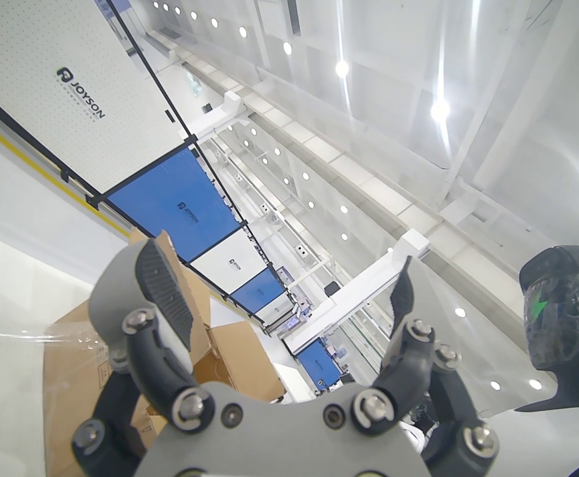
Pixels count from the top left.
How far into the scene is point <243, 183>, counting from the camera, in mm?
It's roughly 8383 millimeters from the lens.
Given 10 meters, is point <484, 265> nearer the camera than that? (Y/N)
Y
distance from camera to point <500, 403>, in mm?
Maybe 5210 millimeters.
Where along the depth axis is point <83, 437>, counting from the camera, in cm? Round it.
Roughly 6 centimeters.
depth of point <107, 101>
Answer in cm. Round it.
Somewhere near 180 centimeters.
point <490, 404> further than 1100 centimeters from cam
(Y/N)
N
